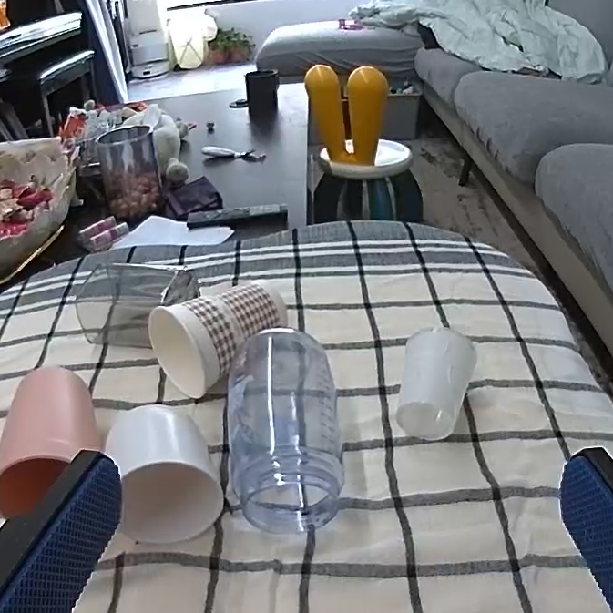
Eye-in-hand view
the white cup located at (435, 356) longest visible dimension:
7.8 cm
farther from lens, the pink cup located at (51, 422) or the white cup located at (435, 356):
The white cup
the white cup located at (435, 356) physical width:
4.3 cm
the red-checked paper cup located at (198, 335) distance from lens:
38.3 cm
